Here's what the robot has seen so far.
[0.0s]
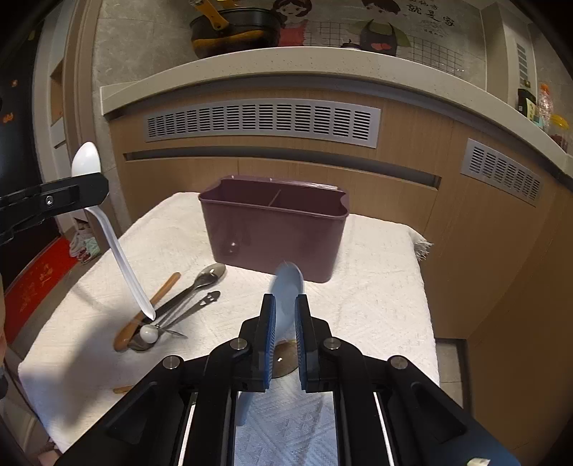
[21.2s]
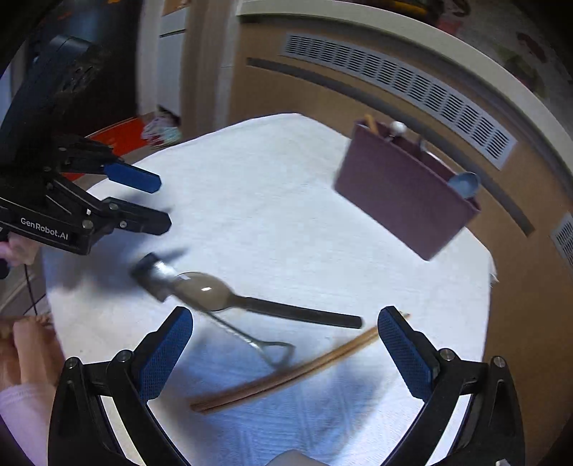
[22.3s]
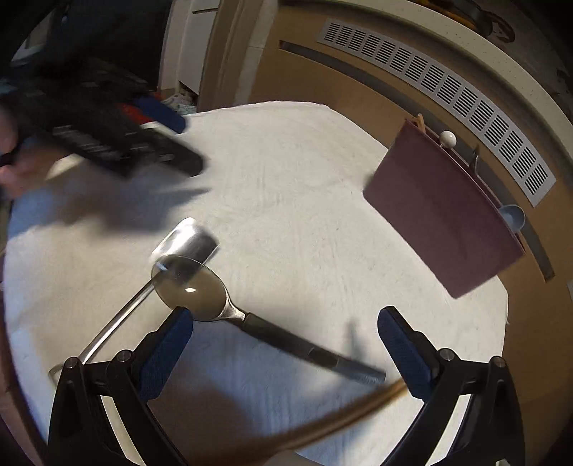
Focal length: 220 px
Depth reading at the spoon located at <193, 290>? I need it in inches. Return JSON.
{"answer_in": 5}
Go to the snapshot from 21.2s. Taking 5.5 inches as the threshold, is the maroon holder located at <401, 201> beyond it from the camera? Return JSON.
{"answer": true}
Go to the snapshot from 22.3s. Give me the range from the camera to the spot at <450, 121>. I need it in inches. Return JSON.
{"answer_in": 11}
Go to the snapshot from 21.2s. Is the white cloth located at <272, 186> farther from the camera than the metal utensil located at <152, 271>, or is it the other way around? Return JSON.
{"answer": "white cloth"}
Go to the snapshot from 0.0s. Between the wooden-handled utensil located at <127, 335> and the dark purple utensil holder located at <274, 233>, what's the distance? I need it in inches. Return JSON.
{"answer_in": 9}
